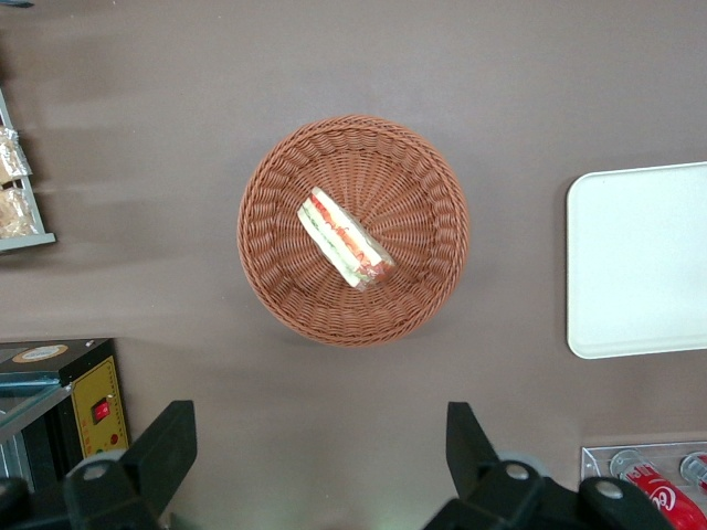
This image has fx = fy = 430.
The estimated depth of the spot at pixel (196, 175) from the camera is 581mm.
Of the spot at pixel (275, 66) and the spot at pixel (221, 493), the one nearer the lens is the spot at pixel (275, 66).
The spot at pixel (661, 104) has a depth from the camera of 558mm.
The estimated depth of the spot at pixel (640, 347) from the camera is 620mm.
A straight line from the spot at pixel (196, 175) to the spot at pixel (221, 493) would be 493mm long.
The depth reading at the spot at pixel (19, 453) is 514mm.
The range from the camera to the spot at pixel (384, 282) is 595mm.
